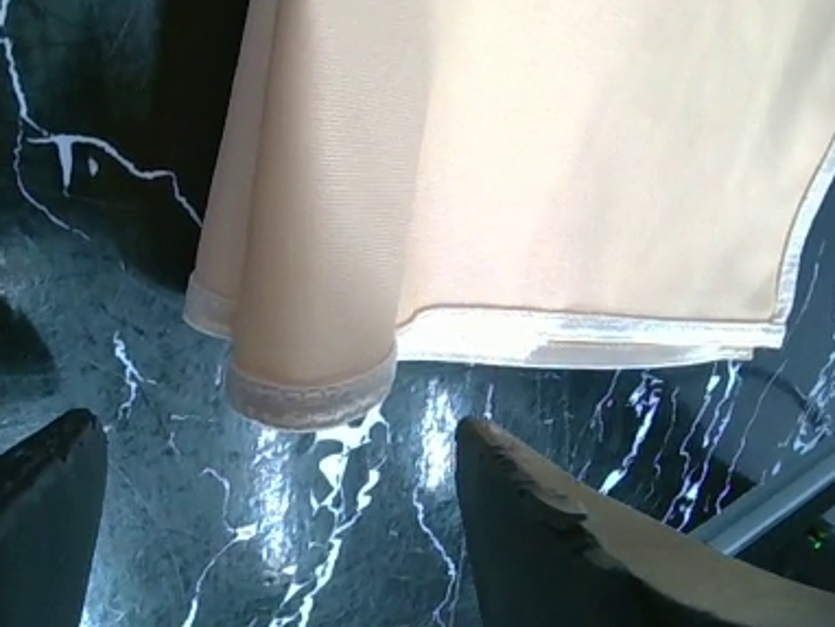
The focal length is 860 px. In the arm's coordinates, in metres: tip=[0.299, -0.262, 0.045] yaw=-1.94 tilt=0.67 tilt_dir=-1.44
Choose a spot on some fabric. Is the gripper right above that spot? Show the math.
Fabric: pixel (571, 40)
Going straight down, the gripper lands at: (195, 348)
Gap right in the image ~ 0.095 m
Gap up in the image ~ 0.049 m
Image right, in the arm's axes = (cos(yaw), sin(yaw)) = (cos(-1.94), sin(-1.94)) = (-0.361, -0.933)
Image up, in the arm's axes = (-sin(yaw), cos(yaw)) = (0.933, -0.361)
Move = gap right * image right + gap up * image up = 0.095 * (-0.361, -0.933) + 0.049 * (0.933, -0.361) = (0.011, -0.106) m
New position = tip + move = (0.299, -0.262) + (0.011, -0.106) = (0.310, -0.368) m
Length of the move = sqrt(0.011**2 + (-0.106)**2) = 0.107 m
Lined up (within 0.02 m)? 0.107 >= 0.02, so no
